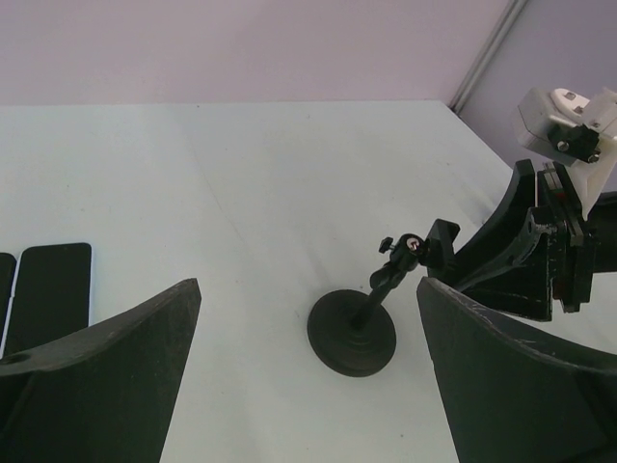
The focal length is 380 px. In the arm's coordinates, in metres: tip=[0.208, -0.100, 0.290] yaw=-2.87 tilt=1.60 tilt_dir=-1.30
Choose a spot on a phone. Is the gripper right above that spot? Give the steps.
Phone: pixel (50, 303)
Going straight down, the gripper lands at: (238, 444)
Offset right in the image ≈ -0.210 m
Offset up in the image ≈ 0.120 m
Image right, in the arm's axes = (cos(yaw), sin(yaw)) = (cos(-2.87), sin(-2.87)) = (-0.963, -0.268)
Image up, in the arm's axes = (-sin(yaw), cos(yaw)) = (0.268, -0.963)
Move = offset right × image right + offset up × image up = -0.210 × (-0.963, -0.268) + 0.120 × (0.268, -0.963) = (0.234, -0.059) m
Target = tip + move = (0.208, -0.100) + (0.234, -0.059) = (0.442, -0.159) m
Distance to move = √(0.234² + (-0.059)²) = 0.241 m
Lined up (within 0.02 m)? 0.241 ≥ 0.02, so no
